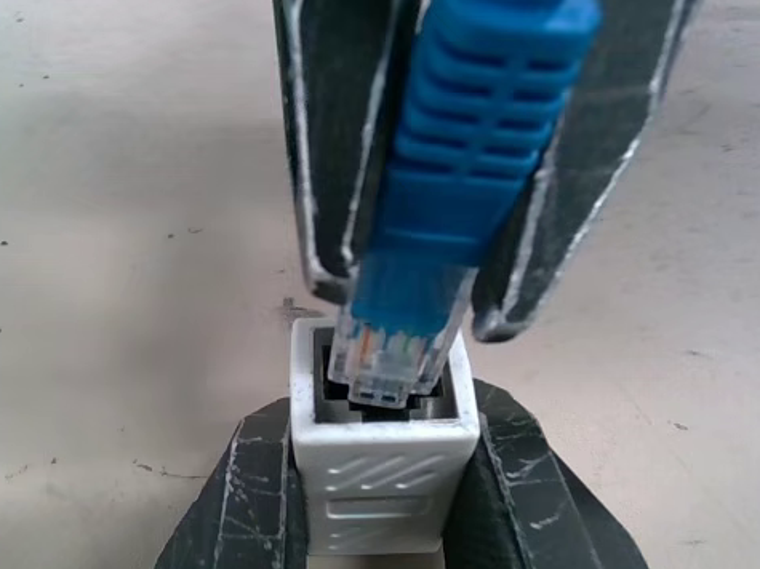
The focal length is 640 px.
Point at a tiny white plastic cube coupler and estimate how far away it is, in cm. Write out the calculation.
Position in the image: (383, 480)
Endpoints: (290, 435), (479, 435)
Apparent size = 479 − 290 = 189 px
Physical size ≈ 2.1 cm
Depth = focal length × physical size ÷ apparent size = 640 × 2.1 ÷ 189 = 7.1 cm
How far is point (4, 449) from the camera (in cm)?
10.1
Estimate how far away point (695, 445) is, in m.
0.101
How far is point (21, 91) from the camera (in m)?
0.154
